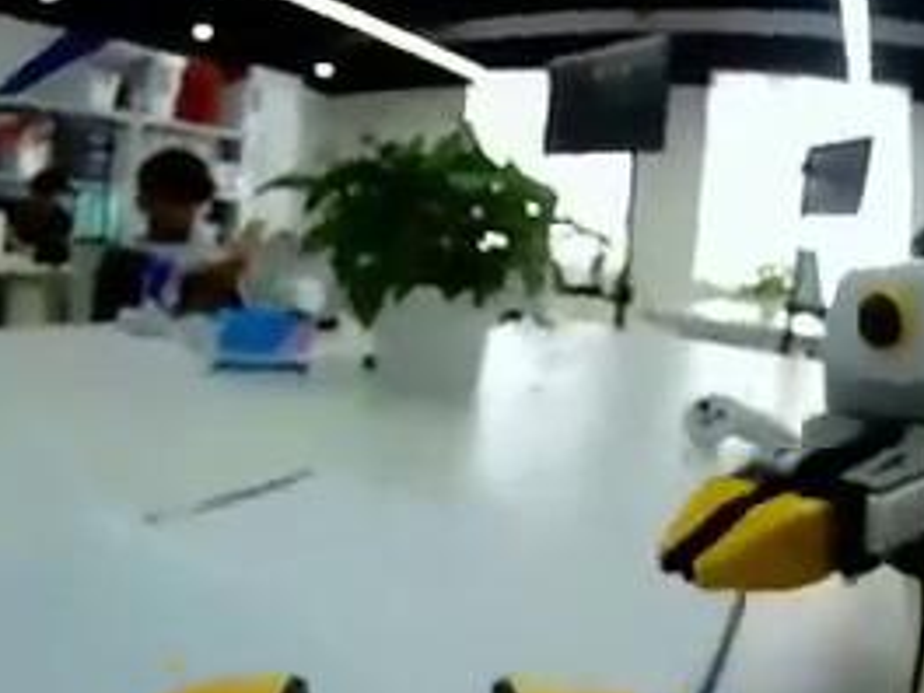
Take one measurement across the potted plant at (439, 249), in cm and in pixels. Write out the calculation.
Physical size ≈ 24.9 cm
Edges: (349, 301), (543, 190)
Size in pixels = √((543 − 349)² + (301 − 190)²) = 224 px
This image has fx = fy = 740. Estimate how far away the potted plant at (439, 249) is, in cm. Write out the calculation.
Depth = focal length × physical size / size in pixels = 740 × 24.9 / 224 = 82.3 cm
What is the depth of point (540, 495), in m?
0.548
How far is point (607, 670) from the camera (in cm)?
29.8
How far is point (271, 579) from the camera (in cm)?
36.7
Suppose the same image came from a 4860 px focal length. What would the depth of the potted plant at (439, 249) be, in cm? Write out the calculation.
Depth = focal length × physical size / size in pixels = 4860 × 24.9 / 224 = 540.2 cm
